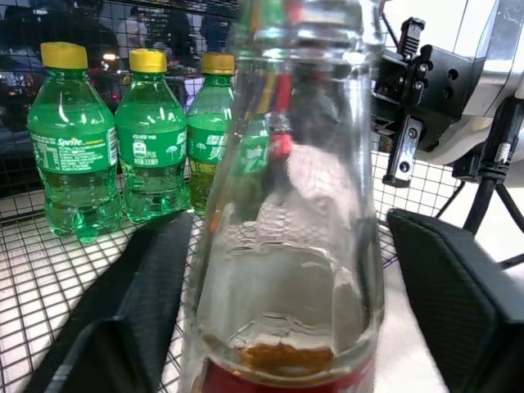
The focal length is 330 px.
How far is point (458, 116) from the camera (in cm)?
16.1
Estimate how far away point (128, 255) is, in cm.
7.0
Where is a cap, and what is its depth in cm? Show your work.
Position in the image: (59, 55)
Edges: (64, 42), (64, 68)
Size in pixels = 68 - 42 = 26 px
Physical size ≈ 1.8 cm
Depth = focal length × physical size / size in pixels = 330 × 1.8 / 26 = 22.8 cm
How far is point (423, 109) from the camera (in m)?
0.161
